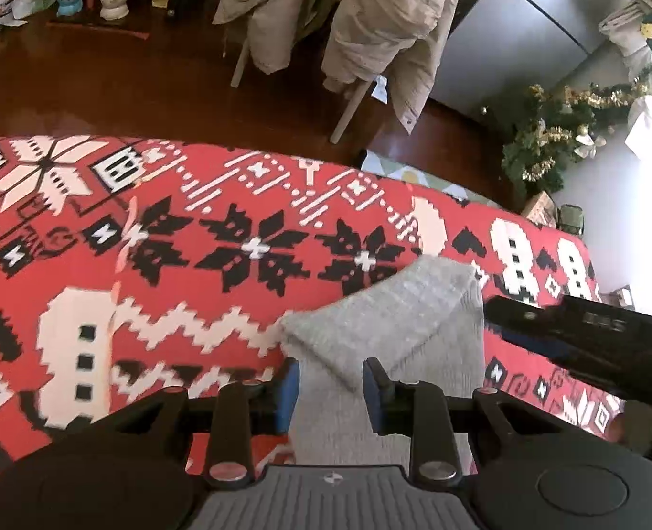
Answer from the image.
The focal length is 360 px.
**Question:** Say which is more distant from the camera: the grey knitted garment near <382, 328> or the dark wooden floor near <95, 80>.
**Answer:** the dark wooden floor

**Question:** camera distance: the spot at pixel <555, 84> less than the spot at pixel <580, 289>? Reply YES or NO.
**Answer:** NO

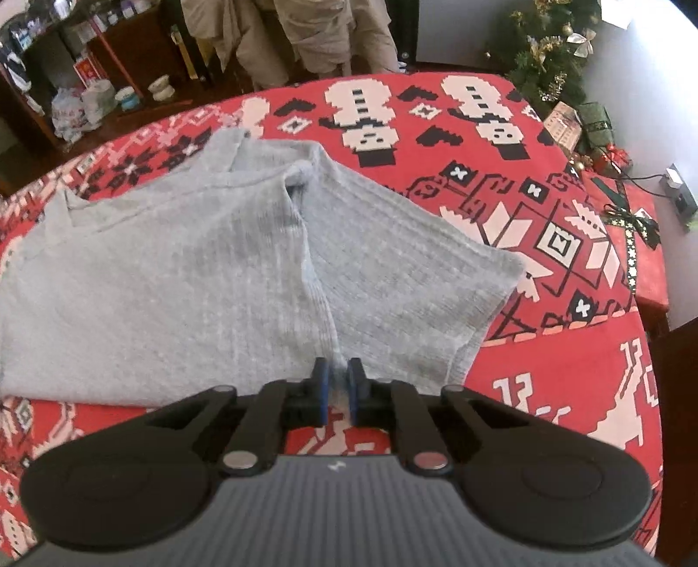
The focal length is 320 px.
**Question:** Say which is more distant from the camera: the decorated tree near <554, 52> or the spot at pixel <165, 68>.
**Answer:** the spot at pixel <165, 68>

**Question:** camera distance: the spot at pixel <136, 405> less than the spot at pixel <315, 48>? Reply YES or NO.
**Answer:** YES

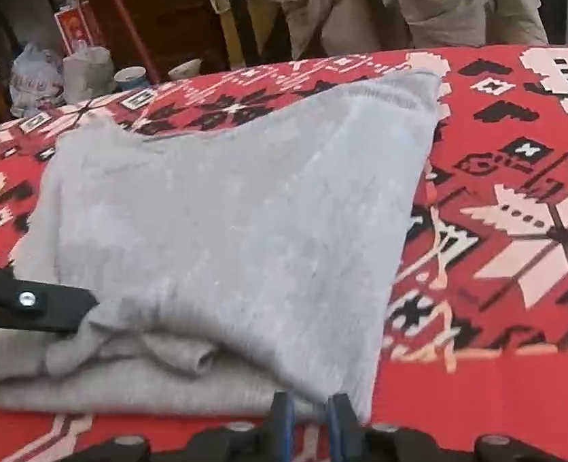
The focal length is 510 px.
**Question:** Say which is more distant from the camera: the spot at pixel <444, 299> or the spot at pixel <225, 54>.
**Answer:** the spot at pixel <225, 54>

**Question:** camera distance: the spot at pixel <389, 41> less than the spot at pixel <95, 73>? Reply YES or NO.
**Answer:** YES

